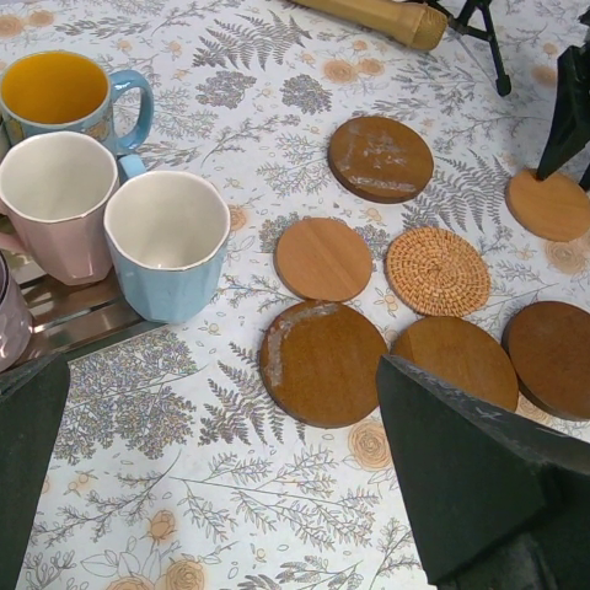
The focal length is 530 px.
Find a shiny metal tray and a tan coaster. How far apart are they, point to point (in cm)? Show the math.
Shiny metal tray: at (86, 318), depth: about 44.1 cm
Tan coaster: at (438, 275), depth: about 48.9 cm
Offset across the image: about 31.5 cm
Depth offset = 48.9 - 44.1 = 4.8 cm
Distance = sqrt(offset across the image^2 + depth offset^2) = sqrt(31.5^2 + 4.8^2) = 31.9 cm
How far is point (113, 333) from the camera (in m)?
0.437
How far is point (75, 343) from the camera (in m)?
0.430
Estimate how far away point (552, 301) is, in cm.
48.2
